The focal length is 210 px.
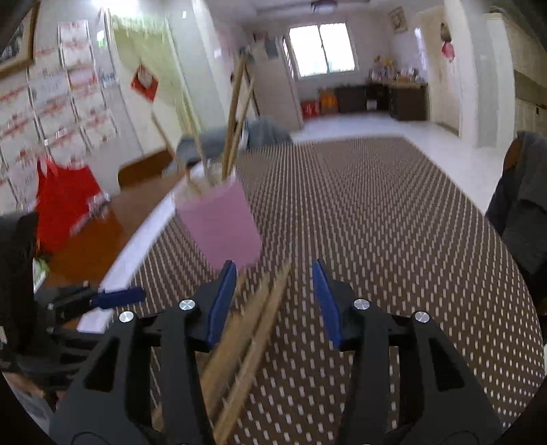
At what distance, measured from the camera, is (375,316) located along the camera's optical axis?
6.8 centimetres

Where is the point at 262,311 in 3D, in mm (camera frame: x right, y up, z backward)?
(-11, -102, -201)

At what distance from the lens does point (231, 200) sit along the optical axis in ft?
0.727

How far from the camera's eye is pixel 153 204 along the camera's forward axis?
0.512 meters

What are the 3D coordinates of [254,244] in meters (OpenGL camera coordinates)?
(-0.024, -0.041, -0.264)

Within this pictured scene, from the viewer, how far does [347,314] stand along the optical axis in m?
0.075

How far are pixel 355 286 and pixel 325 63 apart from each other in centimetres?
491.4

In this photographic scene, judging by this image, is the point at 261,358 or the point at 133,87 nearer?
the point at 261,358

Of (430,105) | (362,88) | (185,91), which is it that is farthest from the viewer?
(362,88)

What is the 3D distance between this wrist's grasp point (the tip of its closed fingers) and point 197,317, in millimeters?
66

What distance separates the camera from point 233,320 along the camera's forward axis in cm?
19.6

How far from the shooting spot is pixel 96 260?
1.150ft

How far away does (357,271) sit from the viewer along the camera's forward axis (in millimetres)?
214

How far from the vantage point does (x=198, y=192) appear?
23.9 cm

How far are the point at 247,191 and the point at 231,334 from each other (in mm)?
293

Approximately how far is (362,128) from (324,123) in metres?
0.893

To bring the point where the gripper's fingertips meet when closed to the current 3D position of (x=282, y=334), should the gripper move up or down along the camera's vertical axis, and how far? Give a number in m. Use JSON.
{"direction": "down", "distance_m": 0.079}

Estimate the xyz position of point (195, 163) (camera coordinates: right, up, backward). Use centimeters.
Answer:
(-29.4, 18.3, -74.4)

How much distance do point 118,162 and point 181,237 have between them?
1.158 m

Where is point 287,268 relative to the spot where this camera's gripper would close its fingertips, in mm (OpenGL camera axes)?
(15, -29, -114)

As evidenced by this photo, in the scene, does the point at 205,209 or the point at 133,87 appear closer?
the point at 205,209

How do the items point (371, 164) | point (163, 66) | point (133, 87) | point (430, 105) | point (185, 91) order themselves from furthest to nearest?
point (430, 105) → point (185, 91) → point (163, 66) → point (133, 87) → point (371, 164)

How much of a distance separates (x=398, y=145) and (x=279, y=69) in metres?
3.289

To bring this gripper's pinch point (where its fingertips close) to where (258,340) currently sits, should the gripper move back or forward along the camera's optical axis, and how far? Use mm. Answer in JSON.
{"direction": "forward", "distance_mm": 44}

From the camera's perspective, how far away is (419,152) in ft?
1.352

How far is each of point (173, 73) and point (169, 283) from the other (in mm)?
2270

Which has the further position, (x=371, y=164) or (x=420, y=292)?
(x=371, y=164)
